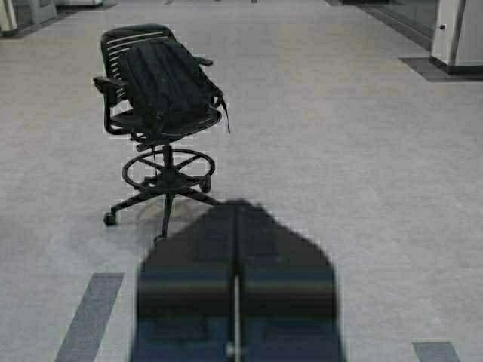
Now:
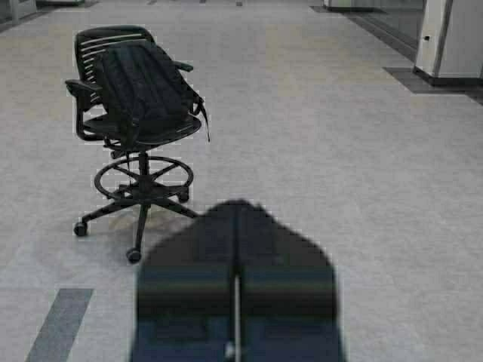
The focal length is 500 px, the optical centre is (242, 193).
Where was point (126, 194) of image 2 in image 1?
[151, 185]
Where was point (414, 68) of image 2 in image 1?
[430, 57]
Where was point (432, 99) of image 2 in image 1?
[449, 87]
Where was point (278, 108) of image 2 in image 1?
[295, 100]
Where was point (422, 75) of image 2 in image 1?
[438, 63]
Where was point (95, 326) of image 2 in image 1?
[127, 307]
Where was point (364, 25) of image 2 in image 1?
[379, 16]
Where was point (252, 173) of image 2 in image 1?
[271, 163]
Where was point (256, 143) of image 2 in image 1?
[275, 135]
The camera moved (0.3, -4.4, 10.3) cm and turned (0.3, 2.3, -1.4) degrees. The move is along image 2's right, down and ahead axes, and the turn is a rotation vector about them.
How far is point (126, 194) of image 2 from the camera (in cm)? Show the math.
In image 1: (151, 185)
Lens distortion: small
Corrected for the turn = (151, 185) rotated by (-0.3, -2.3, 1.4) degrees = (130, 185)
Disparity in y = 185 − 194 = -9 px, too small to triangulate
Depth by eye ≈ 244.4 cm
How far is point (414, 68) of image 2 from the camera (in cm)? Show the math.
In image 1: (430, 57)
Lens distortion: small
Corrected for the turn = (430, 57) rotated by (-0.3, -2.3, 1.4) degrees = (410, 66)
Disparity in x = 410 − 414 = -4 px, too small to triangulate
Depth by eye ≈ 530.4 cm
